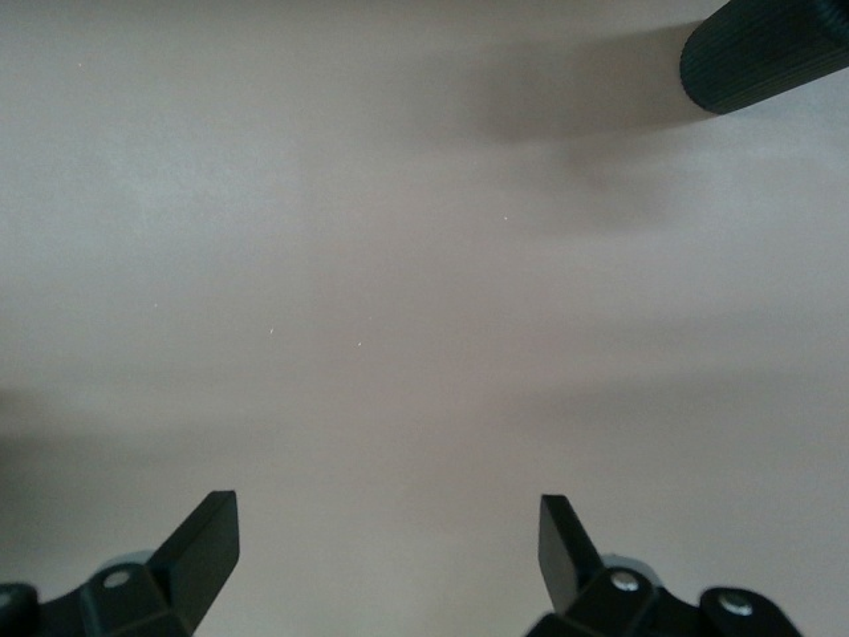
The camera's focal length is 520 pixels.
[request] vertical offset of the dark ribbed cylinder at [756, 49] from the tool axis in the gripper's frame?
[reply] Go 0.239 m up.
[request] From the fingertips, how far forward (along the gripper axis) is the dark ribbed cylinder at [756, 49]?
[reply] Around 0.252 m to go.
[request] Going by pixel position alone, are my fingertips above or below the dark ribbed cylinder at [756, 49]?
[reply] In the camera image, the fingertips are below the dark ribbed cylinder at [756, 49].
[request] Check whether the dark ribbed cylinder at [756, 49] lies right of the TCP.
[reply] Yes
